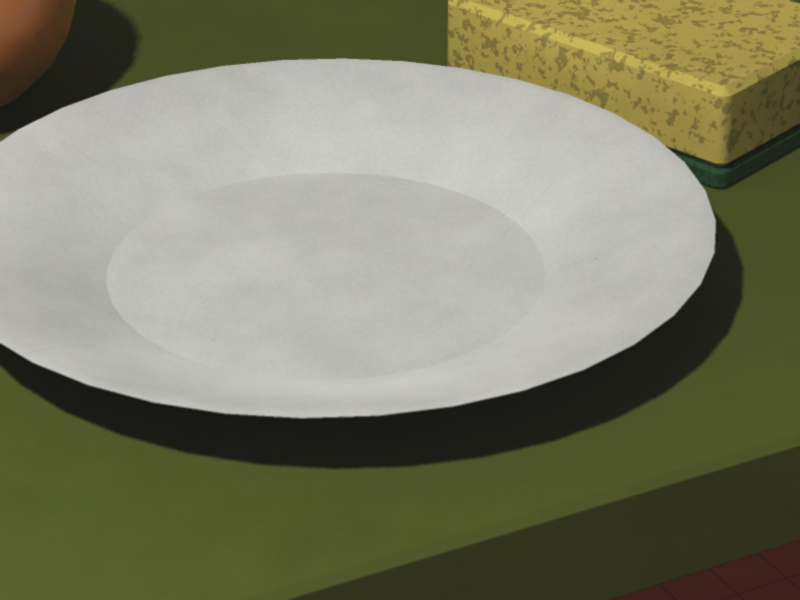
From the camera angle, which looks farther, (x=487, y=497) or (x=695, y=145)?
(x=695, y=145)

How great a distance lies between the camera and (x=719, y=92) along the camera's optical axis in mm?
739

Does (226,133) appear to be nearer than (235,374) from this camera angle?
No

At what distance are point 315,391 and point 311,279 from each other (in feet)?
0.219

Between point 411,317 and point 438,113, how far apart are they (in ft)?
0.320

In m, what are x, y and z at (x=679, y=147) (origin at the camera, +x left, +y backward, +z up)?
(-0.075, -0.754, 0.041)

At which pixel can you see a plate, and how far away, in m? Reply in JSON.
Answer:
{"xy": [339, 237], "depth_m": 0.720}

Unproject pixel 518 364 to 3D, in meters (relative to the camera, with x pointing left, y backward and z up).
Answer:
(-0.027, -0.644, -0.015)

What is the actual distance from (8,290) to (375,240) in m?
0.098

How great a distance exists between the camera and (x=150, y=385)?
2.068 feet

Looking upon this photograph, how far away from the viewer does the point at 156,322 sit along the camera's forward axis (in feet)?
2.235

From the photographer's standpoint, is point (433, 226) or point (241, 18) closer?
point (433, 226)

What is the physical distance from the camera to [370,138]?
760 mm

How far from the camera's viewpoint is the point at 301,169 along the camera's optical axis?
753 millimetres

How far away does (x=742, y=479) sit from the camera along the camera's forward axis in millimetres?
638

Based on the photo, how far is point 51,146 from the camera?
2.425ft

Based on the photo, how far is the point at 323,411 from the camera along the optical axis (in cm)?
61.6

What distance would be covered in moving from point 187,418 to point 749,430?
0.422 ft
